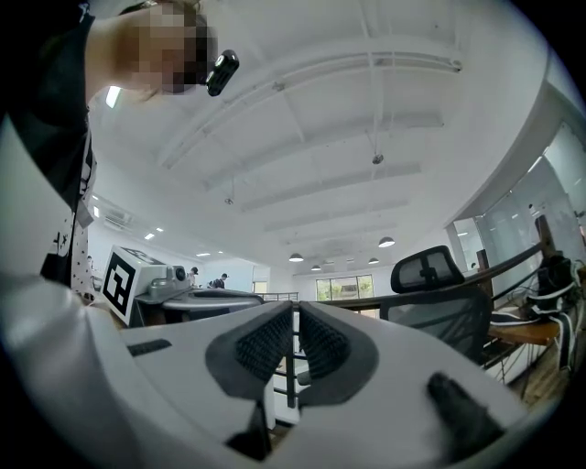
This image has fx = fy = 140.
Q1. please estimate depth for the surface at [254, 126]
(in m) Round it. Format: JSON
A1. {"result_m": 2.0}

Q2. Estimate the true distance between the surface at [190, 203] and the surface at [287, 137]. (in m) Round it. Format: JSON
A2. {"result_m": 2.9}

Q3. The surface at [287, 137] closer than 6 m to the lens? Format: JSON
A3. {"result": true}

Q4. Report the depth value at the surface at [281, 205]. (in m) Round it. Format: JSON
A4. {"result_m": 4.4}

